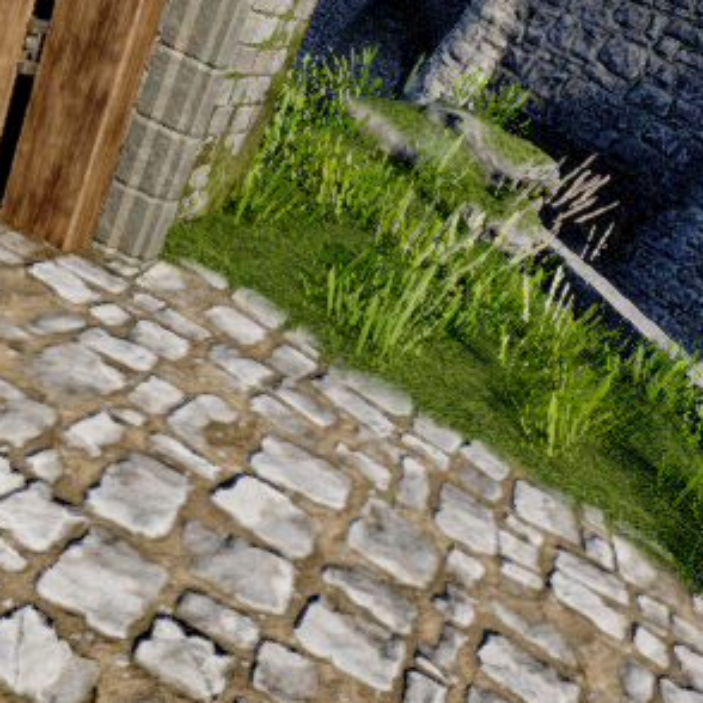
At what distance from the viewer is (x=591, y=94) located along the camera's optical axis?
19.0 meters

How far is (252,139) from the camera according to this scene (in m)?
5.08

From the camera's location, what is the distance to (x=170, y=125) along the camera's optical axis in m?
3.67

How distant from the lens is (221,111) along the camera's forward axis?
14.4 ft

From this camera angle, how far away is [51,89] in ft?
11.7

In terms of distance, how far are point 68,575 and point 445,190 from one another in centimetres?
729

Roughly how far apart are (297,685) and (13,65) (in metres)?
3.00

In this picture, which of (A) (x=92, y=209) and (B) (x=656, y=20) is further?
(B) (x=656, y=20)

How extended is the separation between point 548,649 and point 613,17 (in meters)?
19.0

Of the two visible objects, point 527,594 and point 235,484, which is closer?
point 235,484

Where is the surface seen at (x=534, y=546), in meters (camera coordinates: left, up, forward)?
(-0.82, -0.88, 3.53)

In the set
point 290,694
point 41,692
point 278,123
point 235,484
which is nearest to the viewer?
point 41,692

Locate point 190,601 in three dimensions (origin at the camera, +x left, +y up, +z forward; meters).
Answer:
(0.50, -0.77, 2.38)

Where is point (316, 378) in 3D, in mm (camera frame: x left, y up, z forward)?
(184, -135, 3903)

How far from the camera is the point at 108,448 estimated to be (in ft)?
9.13

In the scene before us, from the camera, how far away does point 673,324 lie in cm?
1711

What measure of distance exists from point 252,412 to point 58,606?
1.36 m

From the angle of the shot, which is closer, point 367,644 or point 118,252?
point 367,644

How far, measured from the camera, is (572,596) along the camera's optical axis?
3.33 meters

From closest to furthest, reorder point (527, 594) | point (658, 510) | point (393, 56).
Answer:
1. point (527, 594)
2. point (658, 510)
3. point (393, 56)

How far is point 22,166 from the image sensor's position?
12.3 feet

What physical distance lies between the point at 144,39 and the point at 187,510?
2179mm

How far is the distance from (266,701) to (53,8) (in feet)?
10.1
